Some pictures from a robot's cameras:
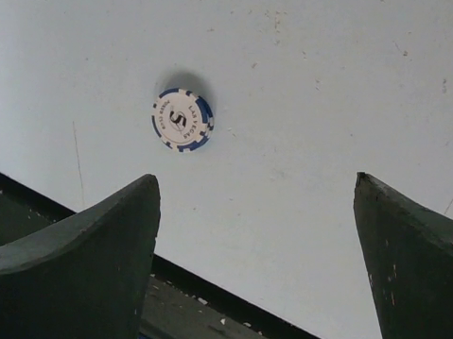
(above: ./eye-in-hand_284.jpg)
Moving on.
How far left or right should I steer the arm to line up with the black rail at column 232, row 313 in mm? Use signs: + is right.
-18

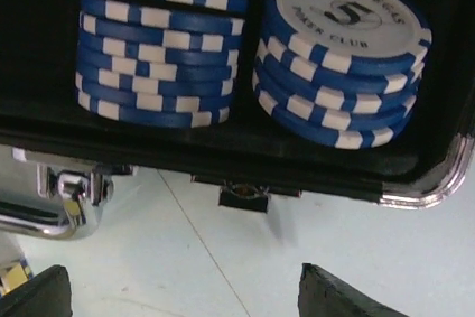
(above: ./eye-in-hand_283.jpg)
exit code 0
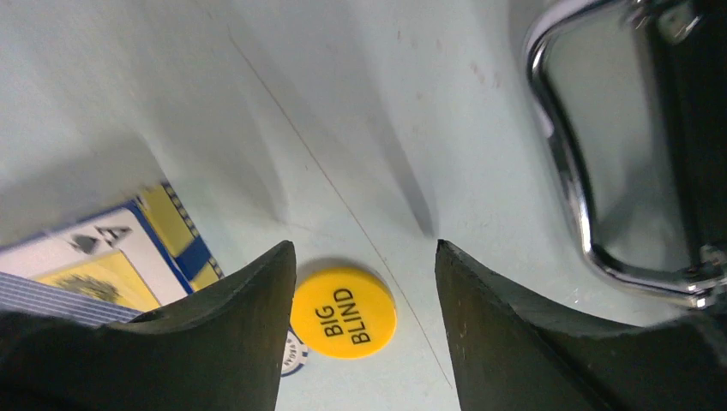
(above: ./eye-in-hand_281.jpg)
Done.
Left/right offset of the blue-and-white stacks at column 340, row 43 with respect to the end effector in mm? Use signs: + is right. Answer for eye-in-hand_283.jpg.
+34

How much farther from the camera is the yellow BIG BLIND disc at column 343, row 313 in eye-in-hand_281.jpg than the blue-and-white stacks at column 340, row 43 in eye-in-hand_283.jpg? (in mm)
65

